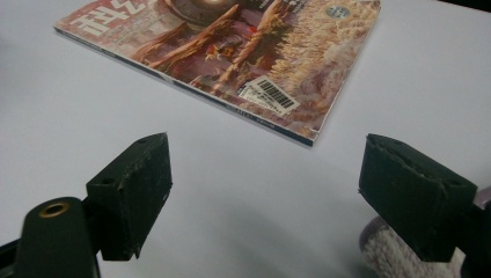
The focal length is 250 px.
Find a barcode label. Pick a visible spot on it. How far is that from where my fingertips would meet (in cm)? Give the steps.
Where the fingertips would meet: pixel (265, 153), depth ≈ 11.2 cm
Barcode label: pixel (261, 92), depth ≈ 18.3 cm
Ahead = object depth - fingertip depth = 18.3 - 11.2 = 7.1 cm
Right of the fingertips ≈ 0.3 cm
Down from the fingertips ≈ -4.0 cm
Distance = √(ahead² + right² + down²) = √(7.1² + 0.3² + (-4.0)²) = 8.2 cm
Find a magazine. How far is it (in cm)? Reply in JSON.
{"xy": [261, 55], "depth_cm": 21.0}
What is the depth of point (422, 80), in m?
0.205
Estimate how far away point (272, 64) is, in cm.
20.3
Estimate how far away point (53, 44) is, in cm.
22.6
